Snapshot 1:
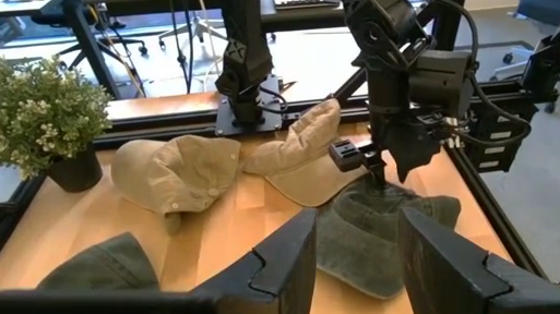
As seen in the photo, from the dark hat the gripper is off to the right.
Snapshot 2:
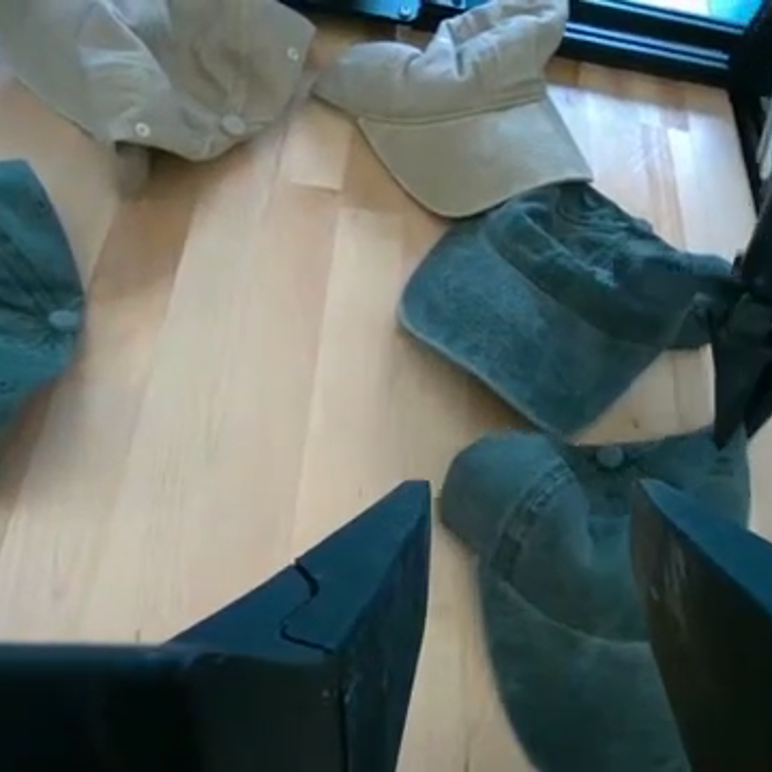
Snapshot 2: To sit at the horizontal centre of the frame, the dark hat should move left.
